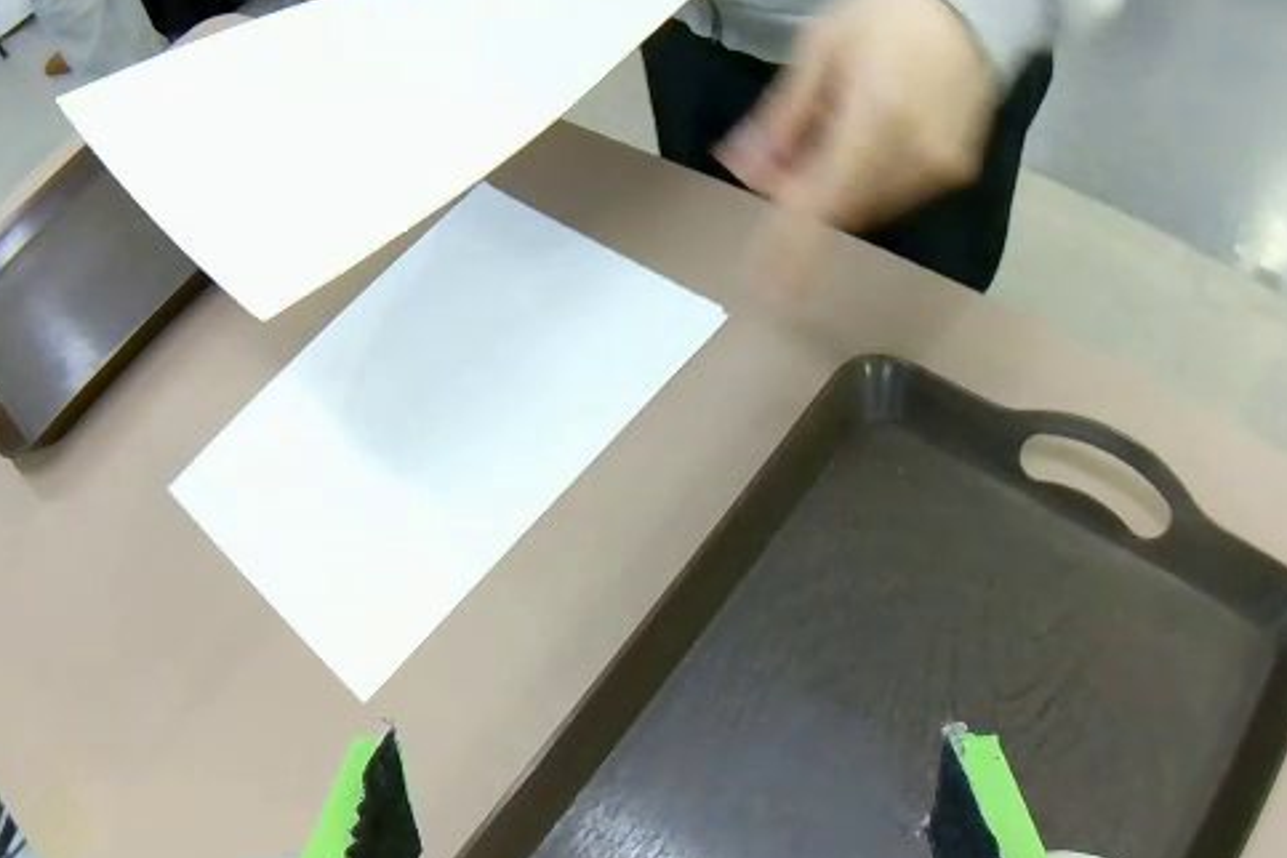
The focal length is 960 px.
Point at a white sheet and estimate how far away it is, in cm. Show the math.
Pixel: (363, 491)
Edge pixels: (266, 595), (599, 245)
Size in the image = √((599 − 266)² + (595 − 245)²) = 483 px
True size ≈ 29.2 cm
Distance from the camera = focal length × true size ÷ size in the image = 960 × 29.2 ÷ 483 = 58.0 cm
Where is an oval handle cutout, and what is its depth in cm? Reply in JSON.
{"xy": [1056, 459], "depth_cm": 46.4}
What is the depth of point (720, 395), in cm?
52.6
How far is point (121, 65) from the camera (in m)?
1.889
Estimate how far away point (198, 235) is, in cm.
35.5
